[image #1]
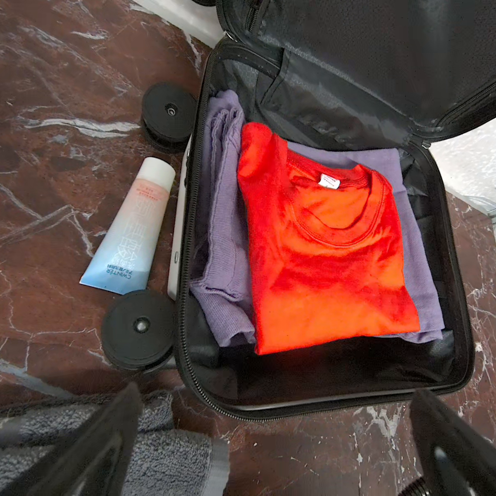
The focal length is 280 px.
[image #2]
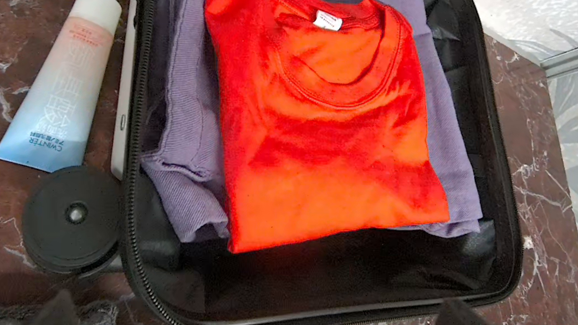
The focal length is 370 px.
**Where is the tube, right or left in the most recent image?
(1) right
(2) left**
2

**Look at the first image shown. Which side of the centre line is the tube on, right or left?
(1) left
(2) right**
1

